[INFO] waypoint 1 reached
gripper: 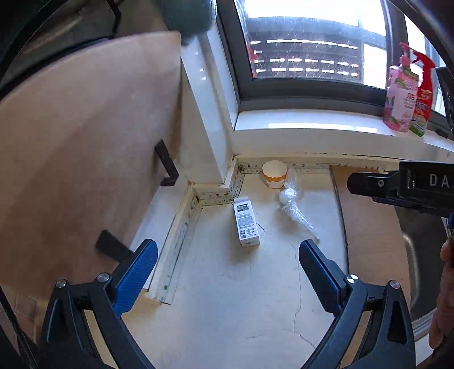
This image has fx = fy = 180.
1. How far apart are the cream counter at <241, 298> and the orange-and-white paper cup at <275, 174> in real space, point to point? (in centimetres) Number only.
26.5
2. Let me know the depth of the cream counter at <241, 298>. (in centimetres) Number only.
26.5
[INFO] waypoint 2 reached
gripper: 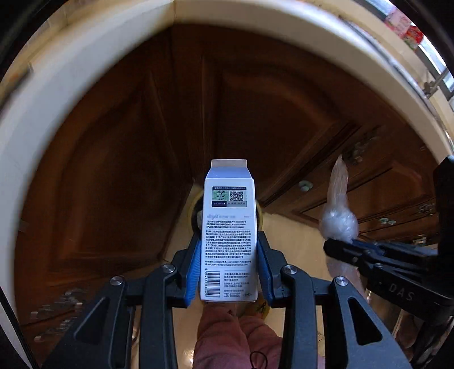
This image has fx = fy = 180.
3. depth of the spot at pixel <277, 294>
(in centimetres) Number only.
6.6
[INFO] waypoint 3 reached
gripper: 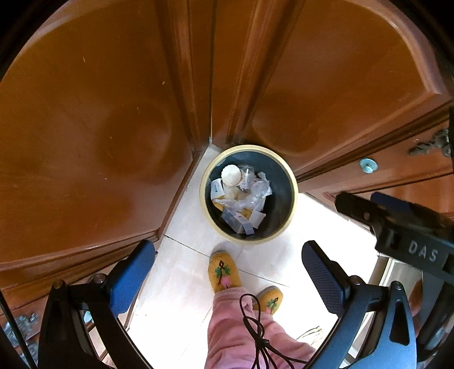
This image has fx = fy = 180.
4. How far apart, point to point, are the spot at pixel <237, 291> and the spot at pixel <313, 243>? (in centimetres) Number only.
49.1
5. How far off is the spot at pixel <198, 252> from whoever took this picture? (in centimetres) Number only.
59.3
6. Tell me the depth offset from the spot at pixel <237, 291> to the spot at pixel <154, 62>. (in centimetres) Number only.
-37.5
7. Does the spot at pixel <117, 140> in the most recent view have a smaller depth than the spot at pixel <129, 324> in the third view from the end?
Yep.
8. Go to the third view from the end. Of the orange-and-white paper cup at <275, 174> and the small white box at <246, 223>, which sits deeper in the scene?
orange-and-white paper cup
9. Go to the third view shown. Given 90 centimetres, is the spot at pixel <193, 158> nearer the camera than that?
Yep.
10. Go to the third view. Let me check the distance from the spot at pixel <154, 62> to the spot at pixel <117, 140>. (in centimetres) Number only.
8.5
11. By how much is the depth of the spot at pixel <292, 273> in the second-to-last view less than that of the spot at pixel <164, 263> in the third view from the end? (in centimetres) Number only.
22.7
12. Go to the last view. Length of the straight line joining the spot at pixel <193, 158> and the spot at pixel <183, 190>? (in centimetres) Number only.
11.8
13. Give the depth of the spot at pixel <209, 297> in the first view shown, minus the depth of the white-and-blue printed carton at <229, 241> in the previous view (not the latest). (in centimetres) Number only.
17.0
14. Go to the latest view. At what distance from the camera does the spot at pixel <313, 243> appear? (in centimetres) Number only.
9.8
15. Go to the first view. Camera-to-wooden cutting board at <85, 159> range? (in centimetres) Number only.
9.9
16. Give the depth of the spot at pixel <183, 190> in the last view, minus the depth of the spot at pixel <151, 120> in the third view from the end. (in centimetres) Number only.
39.9
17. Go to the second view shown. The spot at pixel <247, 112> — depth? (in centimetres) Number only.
30.0
